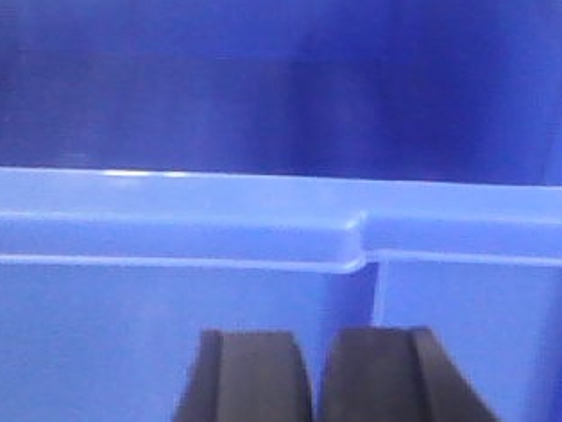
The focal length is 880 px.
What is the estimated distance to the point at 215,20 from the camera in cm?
67.2

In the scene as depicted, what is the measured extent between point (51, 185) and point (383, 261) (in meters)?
0.09

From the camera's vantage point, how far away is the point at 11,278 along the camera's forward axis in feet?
0.82

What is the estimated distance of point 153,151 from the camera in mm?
570

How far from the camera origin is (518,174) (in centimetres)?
41.9

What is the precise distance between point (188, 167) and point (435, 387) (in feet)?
1.54

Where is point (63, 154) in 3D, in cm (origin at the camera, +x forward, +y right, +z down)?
(56.2, -13.6, -3.6)

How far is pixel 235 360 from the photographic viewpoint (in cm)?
10.5

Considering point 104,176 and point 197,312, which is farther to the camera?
point 197,312

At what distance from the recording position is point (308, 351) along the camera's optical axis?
0.26 metres

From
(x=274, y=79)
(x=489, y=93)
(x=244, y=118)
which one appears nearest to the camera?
(x=489, y=93)

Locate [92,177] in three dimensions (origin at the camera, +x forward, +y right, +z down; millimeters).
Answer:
(233, -49, -9)

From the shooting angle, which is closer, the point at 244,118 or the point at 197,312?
the point at 197,312

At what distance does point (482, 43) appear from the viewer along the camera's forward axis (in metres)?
0.50

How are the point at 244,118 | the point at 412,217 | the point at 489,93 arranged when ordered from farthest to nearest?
the point at 244,118 > the point at 489,93 > the point at 412,217

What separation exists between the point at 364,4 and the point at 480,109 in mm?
204

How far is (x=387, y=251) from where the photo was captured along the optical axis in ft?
0.77

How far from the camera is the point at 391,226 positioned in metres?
0.23

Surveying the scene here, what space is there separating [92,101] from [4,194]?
0.40 m

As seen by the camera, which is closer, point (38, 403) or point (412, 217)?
point (412, 217)

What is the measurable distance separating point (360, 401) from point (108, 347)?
180 millimetres

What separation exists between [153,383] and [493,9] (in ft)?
0.99

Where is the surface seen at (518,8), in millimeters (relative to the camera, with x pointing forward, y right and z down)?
(429, 117, -100)
